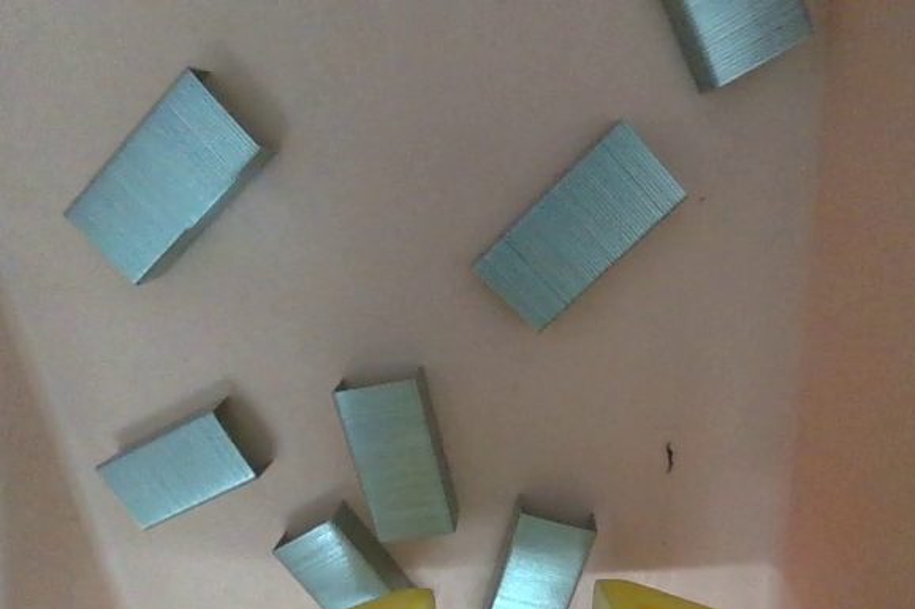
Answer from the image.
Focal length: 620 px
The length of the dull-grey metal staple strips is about 25 millimeters.
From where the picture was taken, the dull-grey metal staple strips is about 77 millimeters away.
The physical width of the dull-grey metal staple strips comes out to 12 millimeters.
